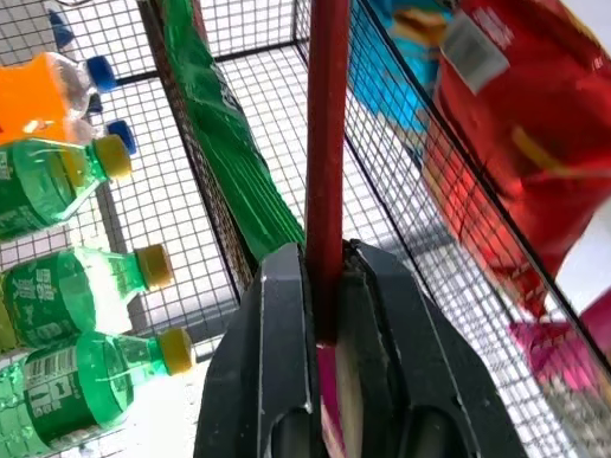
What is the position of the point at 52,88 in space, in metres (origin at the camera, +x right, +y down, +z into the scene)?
(-0.198, -0.111, 0.350)

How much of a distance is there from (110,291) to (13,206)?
80mm

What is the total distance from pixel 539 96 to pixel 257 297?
0.24 m

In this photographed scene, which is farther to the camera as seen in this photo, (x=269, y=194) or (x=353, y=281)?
(x=269, y=194)

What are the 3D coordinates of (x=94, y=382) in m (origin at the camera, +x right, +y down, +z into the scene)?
(-0.122, 0.089, 0.264)

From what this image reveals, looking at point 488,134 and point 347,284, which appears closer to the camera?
point 347,284

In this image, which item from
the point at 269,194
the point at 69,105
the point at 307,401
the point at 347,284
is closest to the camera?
the point at 307,401

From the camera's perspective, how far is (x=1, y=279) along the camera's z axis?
11.27 inches

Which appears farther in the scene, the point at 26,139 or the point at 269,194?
the point at 26,139

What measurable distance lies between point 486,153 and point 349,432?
0.24 metres

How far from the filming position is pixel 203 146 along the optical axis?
14.9 cm

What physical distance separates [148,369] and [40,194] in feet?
0.42

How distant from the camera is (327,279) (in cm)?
8.4

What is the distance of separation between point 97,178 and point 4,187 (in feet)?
0.19

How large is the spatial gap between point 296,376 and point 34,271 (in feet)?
0.94

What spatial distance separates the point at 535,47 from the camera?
0.848 feet

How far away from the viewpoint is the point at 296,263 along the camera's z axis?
84 millimetres

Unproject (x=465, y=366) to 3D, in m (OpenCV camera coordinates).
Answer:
(0.022, 0.019, 0.066)

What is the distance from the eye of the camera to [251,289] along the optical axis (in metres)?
0.08

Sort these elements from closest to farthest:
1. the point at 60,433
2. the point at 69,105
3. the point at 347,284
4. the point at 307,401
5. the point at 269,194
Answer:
the point at 307,401
the point at 347,284
the point at 269,194
the point at 60,433
the point at 69,105

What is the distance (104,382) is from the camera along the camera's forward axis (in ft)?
0.88

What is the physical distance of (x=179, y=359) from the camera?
0.940 ft

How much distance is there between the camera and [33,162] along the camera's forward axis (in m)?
0.28
